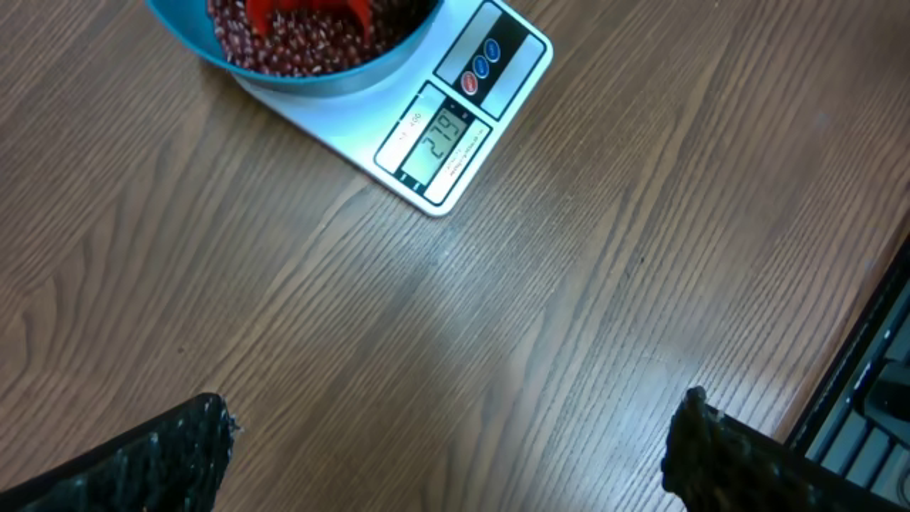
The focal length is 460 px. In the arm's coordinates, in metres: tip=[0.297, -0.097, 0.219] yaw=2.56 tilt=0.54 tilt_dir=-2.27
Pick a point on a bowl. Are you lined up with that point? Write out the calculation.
Bowl: at (349, 84)
Going straight down, the gripper lands at: (431, 331)
Offset right in the picture ≈ -0.048 m
Offset up in the picture ≈ 0.139 m
Picture right, in the arm's axes = (cos(yaw), sin(yaw)) = (cos(2.56), sin(2.56)) = (-0.836, 0.549)
Picture up, in the arm's axes = (-sin(yaw), cos(yaw)) = (-0.549, -0.836)
Move = offset right · picture right + offset up · picture up = -0.048 · (-0.836, 0.549) + 0.139 · (-0.549, -0.836) = (-0.036, -0.143) m
Target = tip + move = (0.297, -0.097) + (-0.036, -0.143) = (0.261, -0.240) m
Length of the move = √((-0.036)² + (-0.143)²) = 0.147 m
Lined up (within 0.02 m)? 0.147 ≥ 0.02, so no
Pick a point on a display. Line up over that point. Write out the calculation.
Display: at (437, 141)
Going straight down, the gripper lands at: (431, 331)
Offset right in the picture ≈ 0.002 m
Offset up in the picture ≈ 0.128 m
Picture right, in the arm's axes = (cos(yaw), sin(yaw)) = (cos(2.56), sin(2.56)) = (-0.836, 0.549)
Picture up, in the arm's axes = (-sin(yaw), cos(yaw)) = (-0.549, -0.836)
Move = offset right · picture right + offset up · picture up = 0.002 · (-0.836, 0.549) + 0.128 · (-0.549, -0.836) = (-0.072, -0.106) m
Target = tip + move = (0.297, -0.097) + (-0.072, -0.106) = (0.225, -0.203) m
Length of the move = √((-0.072)² + (-0.106)²) = 0.128 m
Lined up already (within 0.02 m)? 0.128 ≥ 0.02, so no
